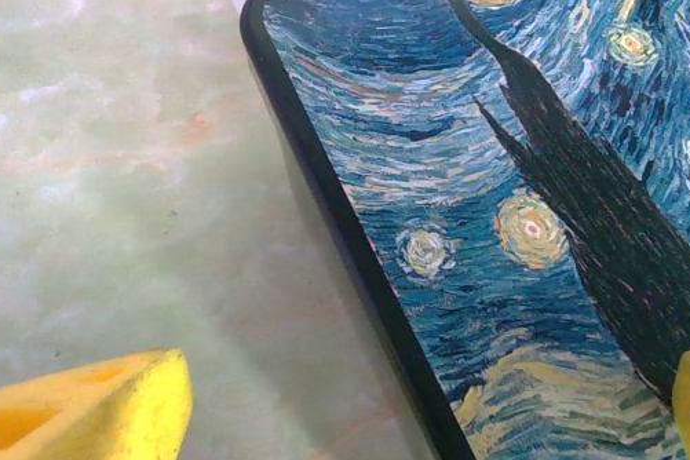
Query: How should I move, left or right, to get my gripper in line with the swirling night sky @ column 686, row 8?
Result: right
Query: How far does the arm still need to advance before the fingertips are even with the swirling night sky @ column 686, row 8 in mm?
Result: 69 mm
